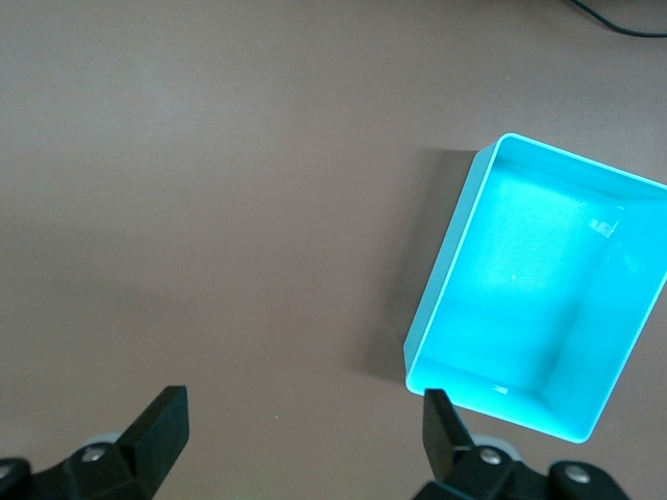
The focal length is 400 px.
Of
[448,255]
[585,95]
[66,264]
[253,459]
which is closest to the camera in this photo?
[448,255]

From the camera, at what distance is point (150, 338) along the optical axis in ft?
1.94

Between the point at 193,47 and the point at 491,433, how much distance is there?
689mm

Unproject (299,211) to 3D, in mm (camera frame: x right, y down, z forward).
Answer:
(-50, -54, 554)

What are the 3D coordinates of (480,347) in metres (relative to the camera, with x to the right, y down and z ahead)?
(0.208, 0.138, 0.577)

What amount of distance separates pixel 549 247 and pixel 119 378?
2.140ft

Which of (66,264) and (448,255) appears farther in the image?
(66,264)

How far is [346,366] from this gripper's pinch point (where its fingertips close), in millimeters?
441

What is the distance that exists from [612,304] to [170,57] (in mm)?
652

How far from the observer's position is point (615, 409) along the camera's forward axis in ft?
1.94

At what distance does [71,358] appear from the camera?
0.60 m

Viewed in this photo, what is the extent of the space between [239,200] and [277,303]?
15.4 centimetres

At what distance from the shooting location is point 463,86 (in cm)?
52.2

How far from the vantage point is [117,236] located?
1.854 feet

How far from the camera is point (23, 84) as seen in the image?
0.53m

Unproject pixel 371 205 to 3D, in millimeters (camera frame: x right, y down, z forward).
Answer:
(48, -63, 550)

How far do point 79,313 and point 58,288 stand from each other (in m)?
0.05

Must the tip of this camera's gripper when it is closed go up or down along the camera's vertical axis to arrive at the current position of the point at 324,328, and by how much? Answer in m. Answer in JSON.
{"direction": "down", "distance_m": 0.051}

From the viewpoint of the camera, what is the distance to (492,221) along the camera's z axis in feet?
1.79

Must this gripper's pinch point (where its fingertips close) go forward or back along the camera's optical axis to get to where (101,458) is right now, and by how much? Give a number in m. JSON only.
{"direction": "back", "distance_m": 0.060}

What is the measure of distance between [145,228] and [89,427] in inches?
13.02

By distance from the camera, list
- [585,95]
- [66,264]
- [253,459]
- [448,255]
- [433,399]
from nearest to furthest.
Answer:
[433,399], [448,255], [585,95], [66,264], [253,459]

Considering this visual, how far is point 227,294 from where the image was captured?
57.6 cm

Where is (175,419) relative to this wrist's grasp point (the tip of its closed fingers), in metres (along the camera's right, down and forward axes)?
(-0.045, -0.002, -0.025)

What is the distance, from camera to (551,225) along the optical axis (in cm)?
54.5

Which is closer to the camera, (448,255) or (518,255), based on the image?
(448,255)

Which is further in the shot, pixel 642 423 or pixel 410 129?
pixel 642 423
